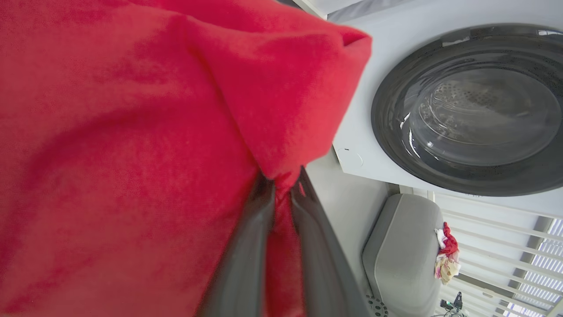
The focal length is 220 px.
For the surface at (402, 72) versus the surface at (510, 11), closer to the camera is the surface at (510, 11).
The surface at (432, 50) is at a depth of 39.5 cm.
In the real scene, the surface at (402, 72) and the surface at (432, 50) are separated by 6.4 cm, point to point.
